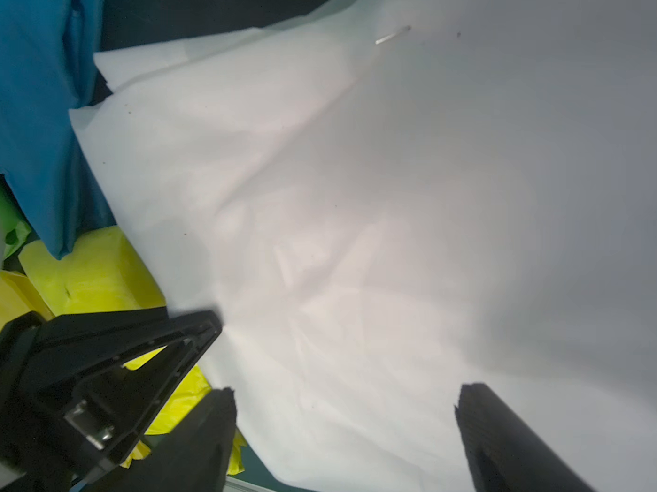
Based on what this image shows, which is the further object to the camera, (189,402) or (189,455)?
(189,402)

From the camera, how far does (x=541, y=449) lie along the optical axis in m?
0.068

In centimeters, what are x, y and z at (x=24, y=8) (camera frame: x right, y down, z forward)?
(-16.4, -11.9, 17.2)

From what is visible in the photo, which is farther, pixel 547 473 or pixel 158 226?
pixel 158 226

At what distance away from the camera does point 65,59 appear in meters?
0.177

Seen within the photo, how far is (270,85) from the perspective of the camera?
12.4 centimetres

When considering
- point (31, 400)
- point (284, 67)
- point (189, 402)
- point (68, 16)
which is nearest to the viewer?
point (284, 67)

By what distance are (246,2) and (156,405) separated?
185 mm

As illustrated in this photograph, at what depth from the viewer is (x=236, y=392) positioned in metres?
0.203

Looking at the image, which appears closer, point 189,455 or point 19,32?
point 189,455

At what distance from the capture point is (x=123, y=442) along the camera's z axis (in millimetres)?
162

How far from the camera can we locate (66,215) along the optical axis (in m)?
0.238

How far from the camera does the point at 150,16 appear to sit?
16.0 cm

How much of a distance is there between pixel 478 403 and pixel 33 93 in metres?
0.279

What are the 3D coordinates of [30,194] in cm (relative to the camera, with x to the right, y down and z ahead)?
(-22.5, -3.6, 24.5)

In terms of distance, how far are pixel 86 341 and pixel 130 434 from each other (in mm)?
49

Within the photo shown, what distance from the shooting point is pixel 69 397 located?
150 millimetres

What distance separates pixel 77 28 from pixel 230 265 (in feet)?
0.484

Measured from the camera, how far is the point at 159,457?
69 millimetres

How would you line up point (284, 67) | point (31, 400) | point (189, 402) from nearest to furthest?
point (284, 67) < point (31, 400) < point (189, 402)

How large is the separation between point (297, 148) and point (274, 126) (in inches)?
0.48

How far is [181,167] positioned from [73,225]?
0.508 ft

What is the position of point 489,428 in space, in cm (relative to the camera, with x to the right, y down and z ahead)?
(4.0, 4.3, 7.9)
